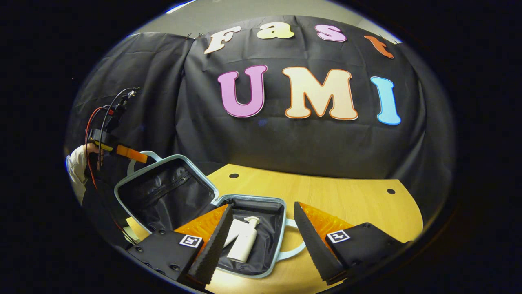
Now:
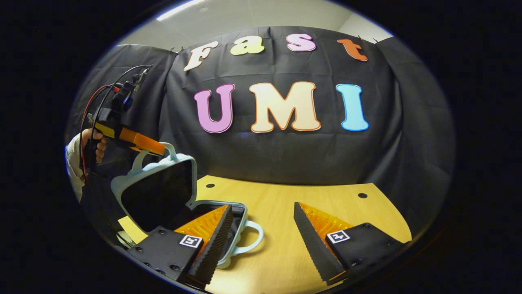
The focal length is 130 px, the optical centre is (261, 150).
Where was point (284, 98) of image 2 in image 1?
[321, 84]
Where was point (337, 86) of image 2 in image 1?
[372, 78]
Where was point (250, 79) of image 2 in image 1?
[282, 62]
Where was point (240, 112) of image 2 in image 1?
[272, 95]
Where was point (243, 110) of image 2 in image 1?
[276, 93]
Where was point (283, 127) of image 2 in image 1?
[320, 114]
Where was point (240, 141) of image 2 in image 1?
[271, 126]
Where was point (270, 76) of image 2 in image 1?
[304, 61]
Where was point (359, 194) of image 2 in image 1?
[387, 190]
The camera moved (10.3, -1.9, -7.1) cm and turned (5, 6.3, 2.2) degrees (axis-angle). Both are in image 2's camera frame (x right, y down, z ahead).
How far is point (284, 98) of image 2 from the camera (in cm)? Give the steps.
Match in image 1: (321, 84)
Lens distortion: too large to triangulate
Depth ≈ 68.1 cm
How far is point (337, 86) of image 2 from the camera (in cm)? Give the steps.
Match in image 1: (372, 78)
Lens distortion: too large to triangulate
Depth ≈ 59.9 cm
